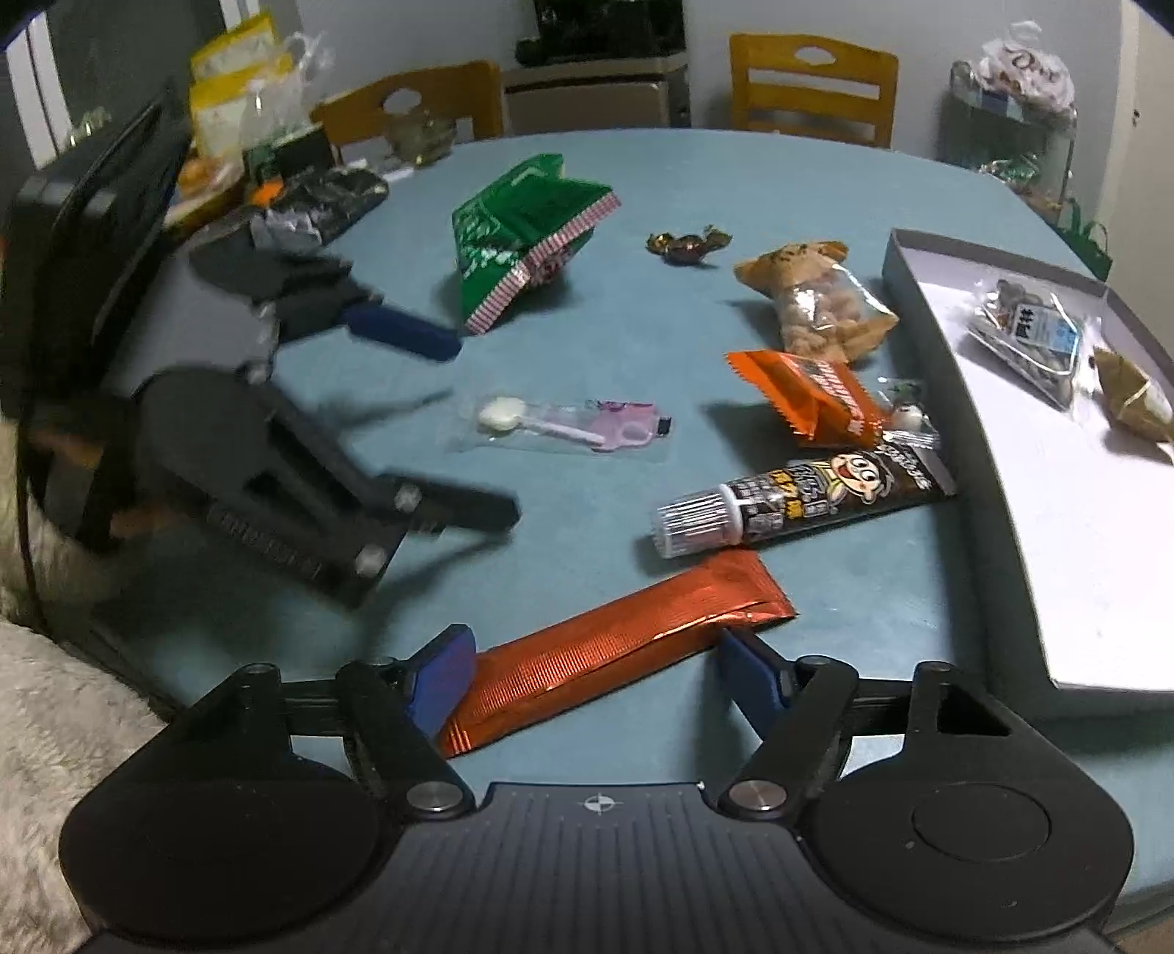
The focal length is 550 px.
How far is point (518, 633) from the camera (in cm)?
18.3
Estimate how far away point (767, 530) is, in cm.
18.2
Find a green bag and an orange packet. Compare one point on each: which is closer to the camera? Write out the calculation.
Green bag: at (523, 227), depth: about 28.1 cm
Orange packet: at (560, 667), depth: about 15.5 cm
Compare the depths: 15.5 < 28.1
Closer: orange packet
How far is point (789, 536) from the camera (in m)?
0.19
